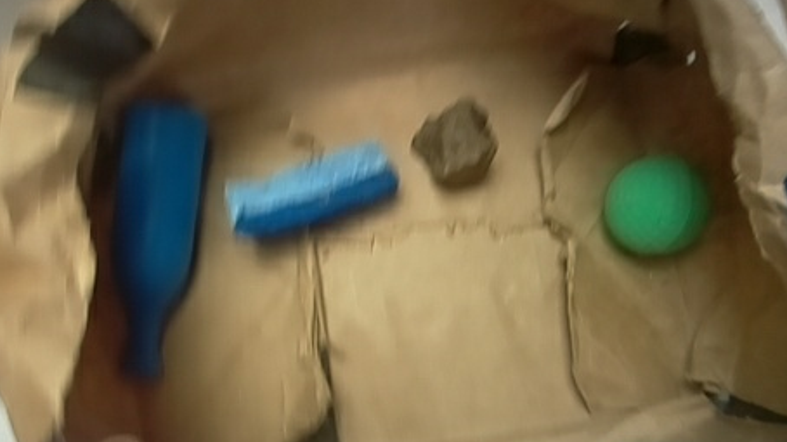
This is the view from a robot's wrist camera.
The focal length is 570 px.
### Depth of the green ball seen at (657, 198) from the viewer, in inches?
8.6

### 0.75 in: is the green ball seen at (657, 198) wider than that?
yes

